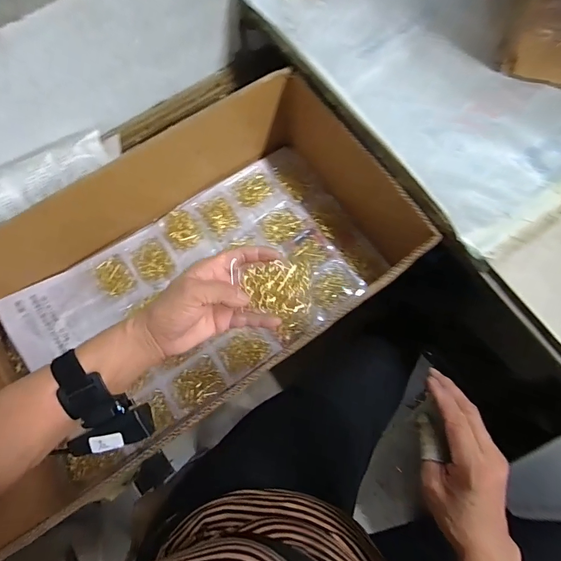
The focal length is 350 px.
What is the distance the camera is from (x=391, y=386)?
1.971 ft

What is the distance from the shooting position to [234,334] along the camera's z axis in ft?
1.775

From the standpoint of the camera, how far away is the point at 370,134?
1.516 feet

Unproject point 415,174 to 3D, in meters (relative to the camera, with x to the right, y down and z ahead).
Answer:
(0.165, -0.130, 0.440)

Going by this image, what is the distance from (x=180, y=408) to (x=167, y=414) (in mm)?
20

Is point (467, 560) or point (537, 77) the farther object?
point (537, 77)

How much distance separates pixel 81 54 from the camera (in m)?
0.441

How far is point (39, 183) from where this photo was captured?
47.3 centimetres

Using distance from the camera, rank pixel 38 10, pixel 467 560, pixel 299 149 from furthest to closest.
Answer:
pixel 299 149 > pixel 38 10 > pixel 467 560

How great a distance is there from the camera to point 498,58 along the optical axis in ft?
1.588

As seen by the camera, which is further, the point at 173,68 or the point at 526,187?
the point at 173,68

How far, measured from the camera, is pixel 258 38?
586 mm

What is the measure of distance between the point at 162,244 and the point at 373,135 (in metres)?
0.357

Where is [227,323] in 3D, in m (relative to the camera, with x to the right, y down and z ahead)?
(-0.054, 0.043, 0.348)

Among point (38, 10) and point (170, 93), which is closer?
point (38, 10)

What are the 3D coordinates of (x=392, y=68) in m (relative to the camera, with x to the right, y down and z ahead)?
(0.148, -0.283, 0.478)

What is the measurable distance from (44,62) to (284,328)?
46.2 cm

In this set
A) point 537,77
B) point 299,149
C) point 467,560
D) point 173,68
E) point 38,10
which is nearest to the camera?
point 467,560

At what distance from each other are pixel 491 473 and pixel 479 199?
30.2cm

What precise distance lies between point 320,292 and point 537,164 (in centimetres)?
32.2

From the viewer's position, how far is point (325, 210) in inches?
24.77

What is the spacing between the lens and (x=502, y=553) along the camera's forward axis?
11.74 inches

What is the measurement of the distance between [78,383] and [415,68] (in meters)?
0.542
